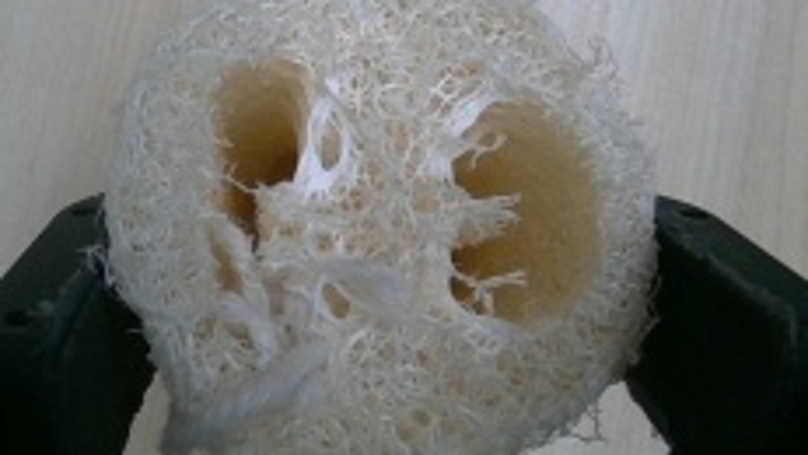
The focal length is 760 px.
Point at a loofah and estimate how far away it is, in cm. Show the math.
Pixel: (379, 187)
Edge pixels: (136, 309), (640, 150)
Size in pixels = √((640 − 136)² + (309 − 150)²) = 528 px
Actual size ≈ 5.7 cm
Distance from the camera = focal length × actual size / size in pixels = 760 × 5.7 / 528 = 8.2 cm
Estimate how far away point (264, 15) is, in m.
0.083
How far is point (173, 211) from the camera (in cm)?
7.9
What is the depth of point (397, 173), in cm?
8.0
